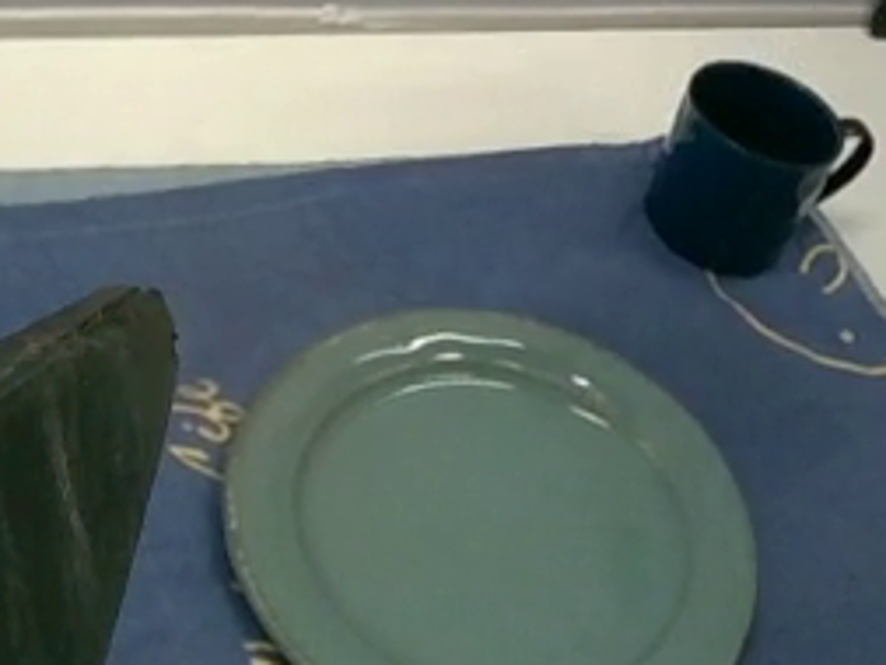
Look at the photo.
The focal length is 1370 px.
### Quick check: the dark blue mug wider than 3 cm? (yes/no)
Yes

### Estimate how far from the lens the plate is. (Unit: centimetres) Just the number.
55.3

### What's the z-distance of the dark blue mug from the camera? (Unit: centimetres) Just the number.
76.7

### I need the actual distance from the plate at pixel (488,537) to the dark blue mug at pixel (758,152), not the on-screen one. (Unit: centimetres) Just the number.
29.6

